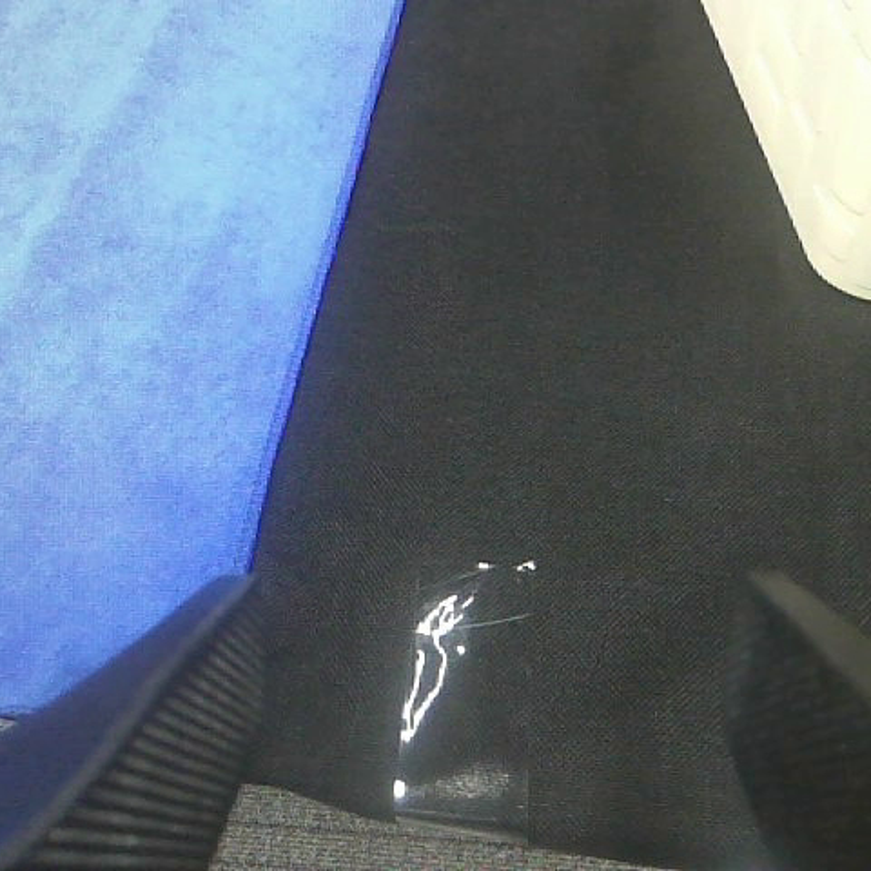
What is the projected distance from the fingertips to the blue towel located at <137, 164> along the approach direction?
1. 0.65m
2. 0.15m
3. 0.25m
4. 0.40m
-> 4. 0.40m
need to line the fingers up with the blue towel located at <137, 164>, which way, left or right?
1. right
2. left
-> 2. left
Which way, up or down in its own camera frame, should the end effector shift to point directly at the blue towel located at <137, 164>?
1. up
2. down
-> 1. up
